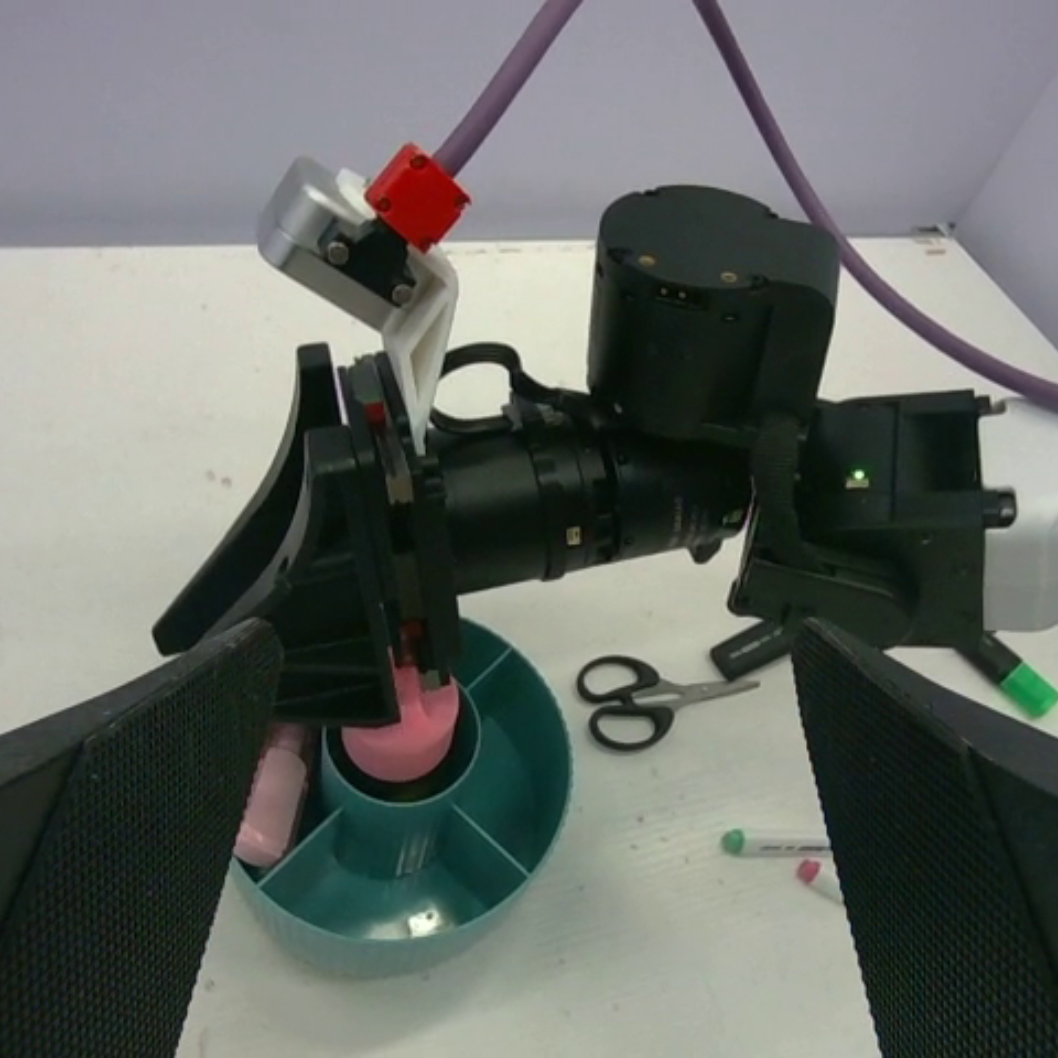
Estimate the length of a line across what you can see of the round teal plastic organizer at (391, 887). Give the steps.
Real span ≈ 14.9 cm
Opposite edges: (282, 947), (556, 707)
Span in the image = √((556 − 282)² + (947 − 707)²) = 364 px
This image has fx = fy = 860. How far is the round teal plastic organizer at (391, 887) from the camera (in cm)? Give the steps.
Distance = focal length × real span / span in the image = 860 × 14.9 / 364 = 35.2 cm
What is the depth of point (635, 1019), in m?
0.402
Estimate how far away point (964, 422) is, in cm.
27.2
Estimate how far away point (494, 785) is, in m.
0.425
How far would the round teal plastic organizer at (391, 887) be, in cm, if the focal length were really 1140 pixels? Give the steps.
Distance = focal length × real span / span in the image = 1140 × 14.9 / 364 = 46.7 cm
